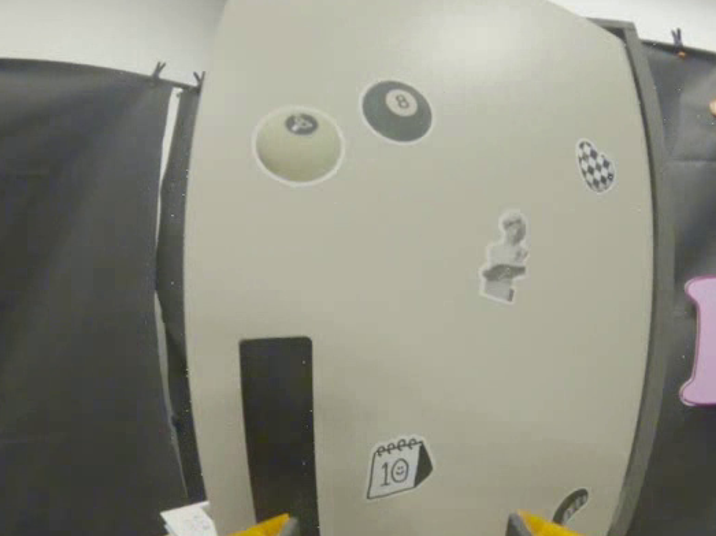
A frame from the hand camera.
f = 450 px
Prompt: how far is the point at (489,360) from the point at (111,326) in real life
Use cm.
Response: 110.6

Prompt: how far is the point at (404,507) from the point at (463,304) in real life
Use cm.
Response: 14.7

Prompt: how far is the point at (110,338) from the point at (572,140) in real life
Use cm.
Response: 116.5

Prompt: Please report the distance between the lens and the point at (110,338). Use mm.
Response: 1067

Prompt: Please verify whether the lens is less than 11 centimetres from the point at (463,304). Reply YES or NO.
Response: NO

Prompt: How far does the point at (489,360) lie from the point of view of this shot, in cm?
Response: 26.0

